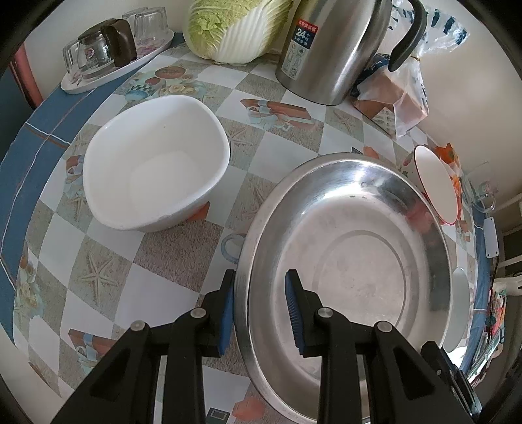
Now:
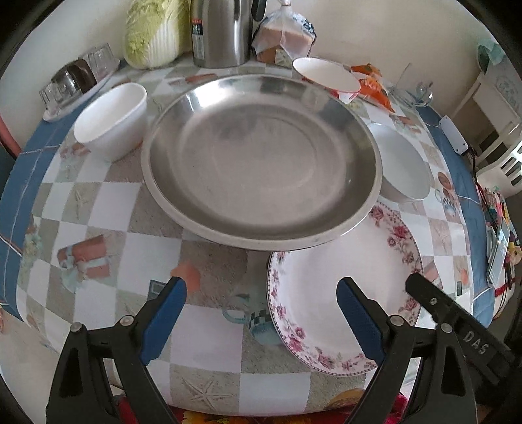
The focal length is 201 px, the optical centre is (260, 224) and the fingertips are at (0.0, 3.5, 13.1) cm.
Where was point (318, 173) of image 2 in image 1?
[397, 327]
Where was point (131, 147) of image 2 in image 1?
[183, 218]
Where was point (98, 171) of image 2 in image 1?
[125, 235]
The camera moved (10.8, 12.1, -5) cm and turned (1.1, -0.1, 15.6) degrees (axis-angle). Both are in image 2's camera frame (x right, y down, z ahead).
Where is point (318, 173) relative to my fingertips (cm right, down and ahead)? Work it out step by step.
Match in image 1: (397, 327)
Lens distortion: too large to triangulate
Depth by eye ≈ 19.9 cm
Right of the camera ≈ 6.1 cm
Down from the camera ≈ -5.3 cm
Offset = (right, down, depth) − fingertips = (6.1, -5.3, 19.9) − (0.0, 3.5, 13.1) = (6.1, -8.8, 6.8) cm
Between the fingers? no
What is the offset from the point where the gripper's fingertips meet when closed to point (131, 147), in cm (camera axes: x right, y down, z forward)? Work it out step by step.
Match in image 1: (183, 218)
Lens distortion: too large to triangulate
Depth by eye ≈ 21.5 cm
Right of the camera ≈ -17.3 cm
Down from the camera ≈ -10.3 cm
Offset = (right, down, depth) − fingertips = (-17.3, -10.3, 21.5) − (0.0, 3.5, 13.1) = (-17.3, -13.8, 8.4) cm
Between the fingers? no
